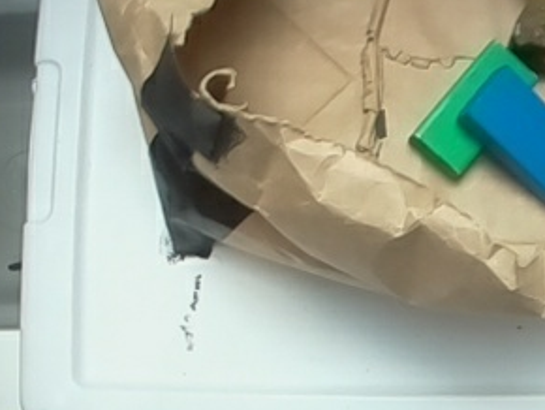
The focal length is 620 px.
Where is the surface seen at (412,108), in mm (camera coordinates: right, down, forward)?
(67, -48, 304)

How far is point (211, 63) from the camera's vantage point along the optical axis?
323 millimetres

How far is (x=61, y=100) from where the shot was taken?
0.335 meters

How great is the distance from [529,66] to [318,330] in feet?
0.527

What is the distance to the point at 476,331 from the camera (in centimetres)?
27.5

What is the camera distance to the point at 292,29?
0.321m

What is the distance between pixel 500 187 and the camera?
28.7 centimetres

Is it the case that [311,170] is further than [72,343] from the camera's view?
No

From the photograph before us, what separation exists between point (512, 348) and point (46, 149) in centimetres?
24.8

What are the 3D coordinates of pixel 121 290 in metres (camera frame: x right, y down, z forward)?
(-0.073, 0.041, 0.308)

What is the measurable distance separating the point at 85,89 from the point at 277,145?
173 millimetres

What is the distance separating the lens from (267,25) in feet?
1.062

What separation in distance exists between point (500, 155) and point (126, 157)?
0.180 meters

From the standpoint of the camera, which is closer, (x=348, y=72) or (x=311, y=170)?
(x=311, y=170)

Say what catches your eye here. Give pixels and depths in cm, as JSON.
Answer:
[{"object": "white desk", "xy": [416, 363], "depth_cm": 27.7}]

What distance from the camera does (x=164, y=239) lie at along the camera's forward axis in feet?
1.015

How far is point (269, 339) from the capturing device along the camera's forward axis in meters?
0.291
